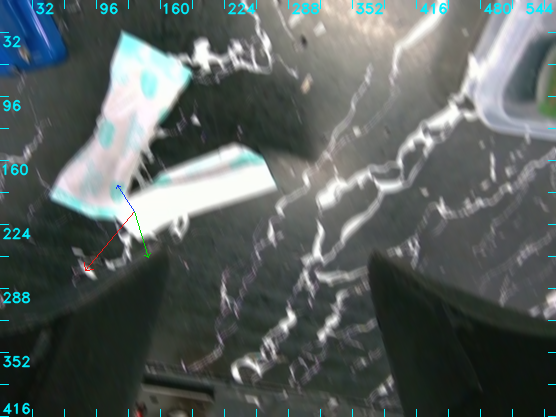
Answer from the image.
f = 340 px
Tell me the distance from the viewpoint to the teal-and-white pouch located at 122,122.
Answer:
0.152 m
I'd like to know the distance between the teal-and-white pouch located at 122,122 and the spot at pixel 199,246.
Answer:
0.085 m
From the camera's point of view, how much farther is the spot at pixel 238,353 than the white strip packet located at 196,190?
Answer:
0.086 m
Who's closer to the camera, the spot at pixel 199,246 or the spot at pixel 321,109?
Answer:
The spot at pixel 321,109
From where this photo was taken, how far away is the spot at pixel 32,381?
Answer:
0.064 m
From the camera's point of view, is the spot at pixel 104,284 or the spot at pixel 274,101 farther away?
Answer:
The spot at pixel 274,101
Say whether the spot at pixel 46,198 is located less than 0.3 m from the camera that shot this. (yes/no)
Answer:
Yes
